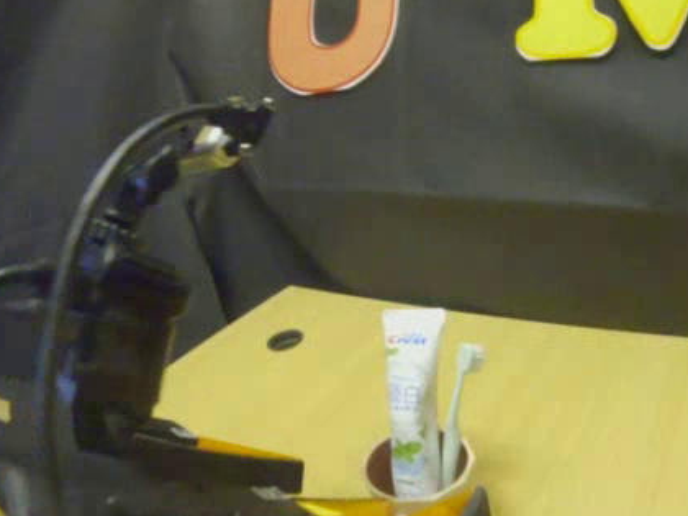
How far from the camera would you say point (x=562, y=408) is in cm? Approximately 47.7 cm.
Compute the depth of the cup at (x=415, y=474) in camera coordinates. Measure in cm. It's about 34.2 cm away.
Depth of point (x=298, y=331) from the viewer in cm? It's roughly 79.0 cm from the lens.
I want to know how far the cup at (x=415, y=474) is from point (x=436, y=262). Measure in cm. 42.4 cm or so.
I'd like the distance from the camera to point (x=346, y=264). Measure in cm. Point (x=346, y=264) sits about 86.1 cm away.
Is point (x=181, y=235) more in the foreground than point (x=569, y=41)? Nope
